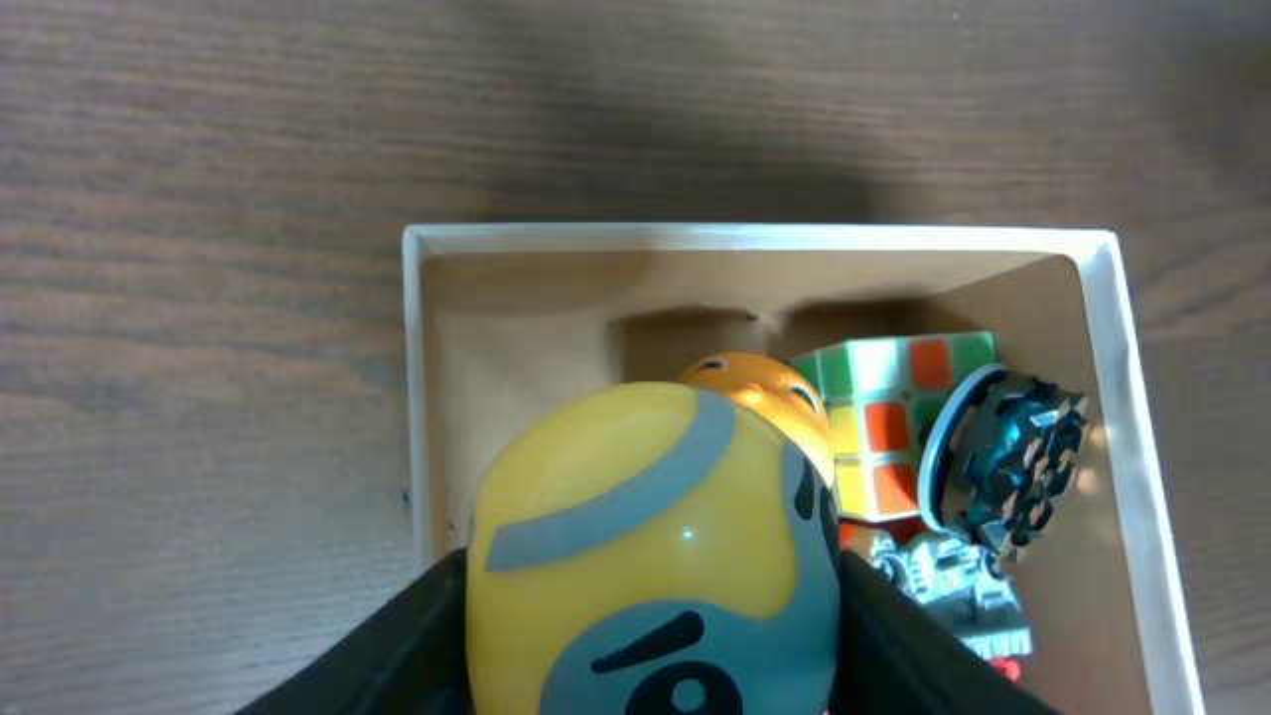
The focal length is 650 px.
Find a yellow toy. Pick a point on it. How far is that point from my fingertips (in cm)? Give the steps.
Where the fingertips would meet: pixel (633, 587), depth ≈ 9.5 cm
Yellow toy: pixel (656, 545), depth ≈ 7.5 cm
Ahead = object depth - fingertip depth = 7.5 - 9.5 = -2.0 cm
Right of the fingertips ≈ 0.3 cm
Down from the fingertips ≈ -1.2 cm
Total distance = sqrt(ahead^2 + right^2 + down^2) = sqrt((-2.0)^2 + 0.3^2 + (-1.2)^2) = 2.4 cm
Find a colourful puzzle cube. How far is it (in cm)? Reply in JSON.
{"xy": [884, 378], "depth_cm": 20.5}
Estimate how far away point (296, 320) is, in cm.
21.5
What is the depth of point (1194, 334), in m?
0.319
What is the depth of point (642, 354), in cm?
24.4
